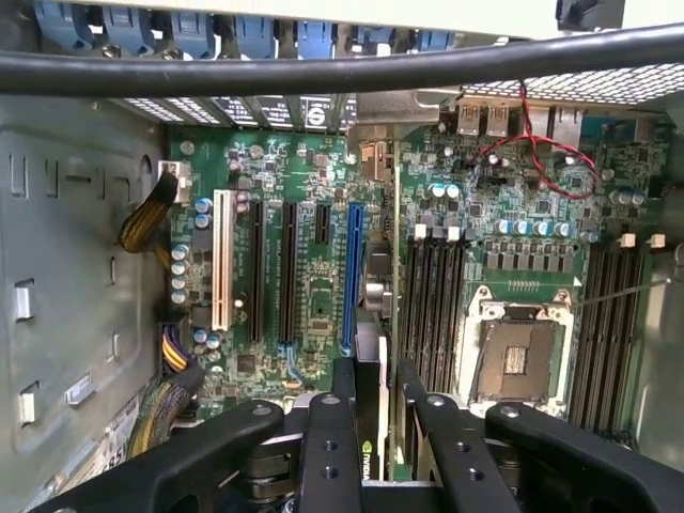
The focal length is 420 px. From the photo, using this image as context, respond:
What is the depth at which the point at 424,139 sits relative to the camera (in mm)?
264

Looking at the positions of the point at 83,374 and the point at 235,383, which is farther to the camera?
the point at 235,383

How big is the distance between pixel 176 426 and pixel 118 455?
5.2cm

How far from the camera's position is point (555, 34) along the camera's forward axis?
0.115 metres

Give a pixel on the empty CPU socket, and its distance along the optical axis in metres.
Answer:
(518, 358), 0.286 metres

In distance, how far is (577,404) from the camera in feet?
0.949

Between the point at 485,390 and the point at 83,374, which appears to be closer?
the point at 83,374

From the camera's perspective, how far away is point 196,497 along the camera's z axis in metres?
0.085

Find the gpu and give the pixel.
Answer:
(376, 321)

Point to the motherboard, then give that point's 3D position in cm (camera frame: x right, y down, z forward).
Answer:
[310,310], at (-2.0, 3.2, 27.4)

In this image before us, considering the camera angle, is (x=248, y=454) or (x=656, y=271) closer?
(x=248, y=454)

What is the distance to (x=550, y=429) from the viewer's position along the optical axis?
3.81 inches

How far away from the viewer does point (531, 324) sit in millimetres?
281

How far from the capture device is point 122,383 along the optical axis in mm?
223

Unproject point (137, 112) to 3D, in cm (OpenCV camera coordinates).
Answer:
(-10.5, -7.6, 21.4)

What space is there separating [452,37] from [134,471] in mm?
149

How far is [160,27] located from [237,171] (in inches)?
4.77

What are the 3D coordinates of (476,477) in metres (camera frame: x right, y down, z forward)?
(0.025, 0.041, 0.079)

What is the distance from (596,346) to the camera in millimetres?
284

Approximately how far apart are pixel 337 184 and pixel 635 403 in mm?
259
